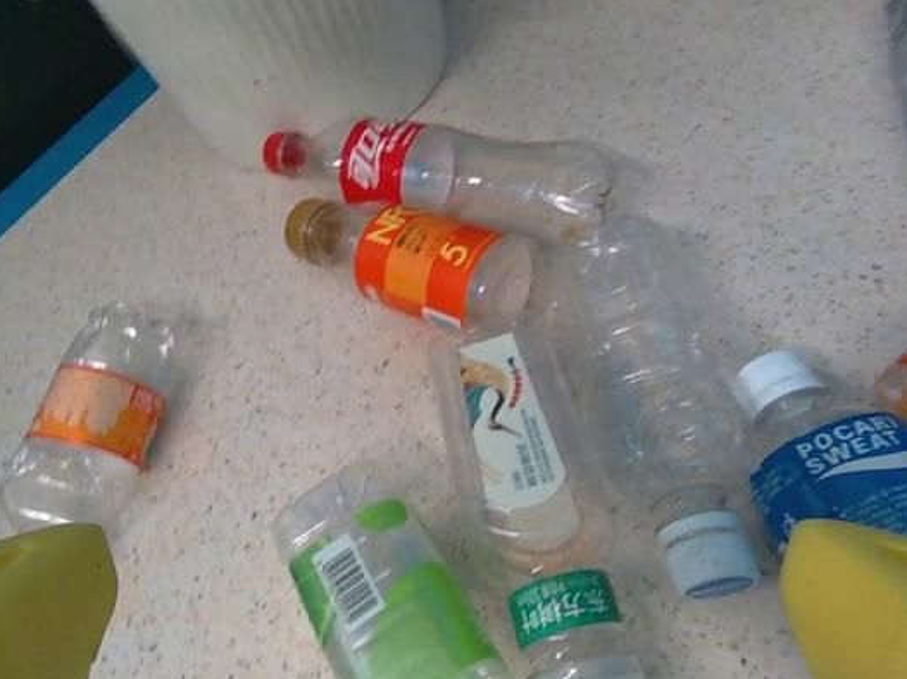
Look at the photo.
Bucketing x into two bins where bin 0 is the left half, which does the blue Pocari Sweat bottle near (838,474) fall in, column 1 or column 0? Answer: column 1
Which side of the lone small bottle near (97,412), left or right in the image, would need padding to protect it from a sideways knock against the white-label bottle near (511,429)? Answer: right
If this photo were turned upside down, which would then appear lower in it: the red-label bottle near (395,162) or the lone small bottle near (97,412)? Answer: the red-label bottle
Pushing the lone small bottle near (97,412) from its left side in the image, would it travel toward the middle or the edge of the photo? Answer: the middle
Coming at the blue Pocari Sweat bottle near (838,474) from the side nearest the gripper: is that from the right or left in the image? Answer: left
